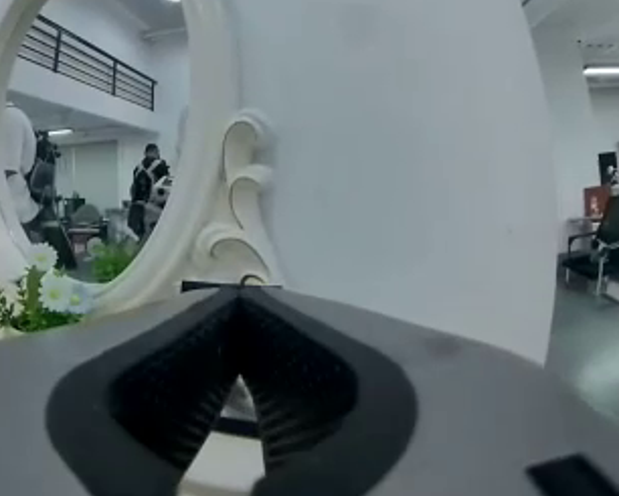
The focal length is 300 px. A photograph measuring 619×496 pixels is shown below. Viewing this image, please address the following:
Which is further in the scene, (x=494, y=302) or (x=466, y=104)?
(x=494, y=302)

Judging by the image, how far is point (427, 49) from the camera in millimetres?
326

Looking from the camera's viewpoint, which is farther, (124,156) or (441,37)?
(124,156)

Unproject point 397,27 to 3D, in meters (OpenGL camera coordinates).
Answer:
(0.125, 0.262, -0.318)

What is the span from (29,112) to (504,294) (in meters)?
0.809

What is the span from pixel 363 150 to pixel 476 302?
0.240 metres

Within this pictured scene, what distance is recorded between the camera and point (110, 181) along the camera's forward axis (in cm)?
39.3

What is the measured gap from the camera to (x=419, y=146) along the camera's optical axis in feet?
1.155

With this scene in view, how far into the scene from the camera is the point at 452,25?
1.050 feet

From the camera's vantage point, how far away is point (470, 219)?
373 millimetres

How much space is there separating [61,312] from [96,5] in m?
0.496

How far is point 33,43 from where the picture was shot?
336 mm

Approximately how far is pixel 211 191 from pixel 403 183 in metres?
0.224

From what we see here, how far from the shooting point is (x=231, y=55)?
0.300 meters

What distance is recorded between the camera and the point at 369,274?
0.381 m

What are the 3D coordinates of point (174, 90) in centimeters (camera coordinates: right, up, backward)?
(-18.3, 21.1, -35.2)

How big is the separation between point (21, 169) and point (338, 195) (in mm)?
552

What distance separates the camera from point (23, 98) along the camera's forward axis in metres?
0.364

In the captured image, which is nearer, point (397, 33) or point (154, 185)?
point (397, 33)

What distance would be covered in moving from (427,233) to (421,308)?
0.301 ft

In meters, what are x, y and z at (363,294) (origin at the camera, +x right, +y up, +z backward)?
(0.064, -0.056, -0.386)
